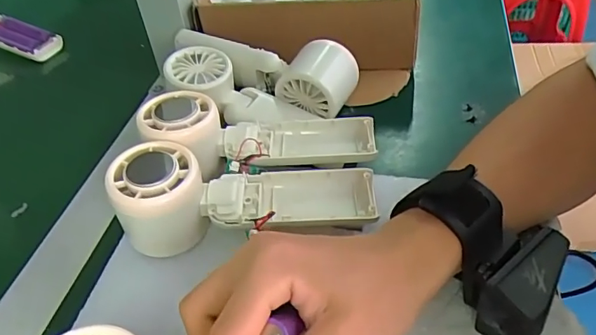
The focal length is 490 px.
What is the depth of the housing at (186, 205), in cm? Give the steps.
Opposite edges: (115, 213), (372, 170)
Physical span ≈ 16.7 cm
Span in pixels = √((372 - 115)² + (213 - 170)²) = 261 px
Distance from the camera = focal length · physical span / span in pixels = 490 · 16.7 / 261 = 31.4 cm
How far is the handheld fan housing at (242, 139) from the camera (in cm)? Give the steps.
Opposite edges: (136, 122), (373, 159)
Physical span ≈ 17.3 cm
Span in pixels = √((373 - 136)² + (159 - 122)²) = 240 px
Distance from the camera = focal length · physical span / span in pixels = 490 · 17.3 / 240 = 35.3 cm
